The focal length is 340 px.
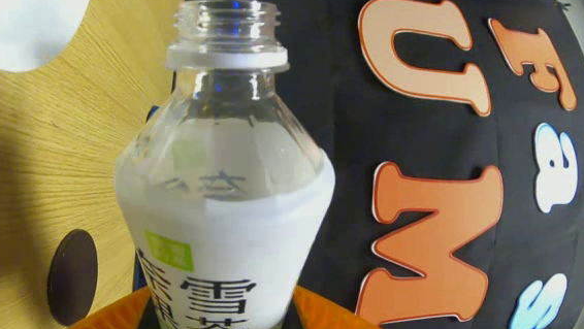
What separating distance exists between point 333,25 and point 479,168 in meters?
0.45

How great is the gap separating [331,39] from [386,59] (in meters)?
0.12

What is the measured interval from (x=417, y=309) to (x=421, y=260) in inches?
4.58

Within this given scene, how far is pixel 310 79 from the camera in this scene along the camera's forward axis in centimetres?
58.3

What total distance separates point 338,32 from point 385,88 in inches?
6.03

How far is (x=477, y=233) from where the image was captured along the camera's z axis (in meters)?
0.59

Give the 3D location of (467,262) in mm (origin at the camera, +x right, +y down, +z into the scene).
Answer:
(373, 228, 585)

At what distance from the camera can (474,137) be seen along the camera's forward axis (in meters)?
0.62

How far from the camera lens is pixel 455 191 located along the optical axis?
1.966ft

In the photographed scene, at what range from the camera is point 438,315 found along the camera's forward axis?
0.56 m

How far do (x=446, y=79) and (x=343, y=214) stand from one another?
38.4cm

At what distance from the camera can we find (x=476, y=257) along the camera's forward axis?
0.59 metres

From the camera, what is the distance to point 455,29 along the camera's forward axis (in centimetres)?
64.7

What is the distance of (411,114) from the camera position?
0.60 metres

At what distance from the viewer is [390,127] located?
0.60 metres

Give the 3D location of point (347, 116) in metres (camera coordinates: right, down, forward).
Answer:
(0.102, -0.097, 0.589)

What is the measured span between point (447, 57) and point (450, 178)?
0.29m

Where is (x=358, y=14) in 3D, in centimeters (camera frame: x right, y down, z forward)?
(15.4, -34.3, 61.4)
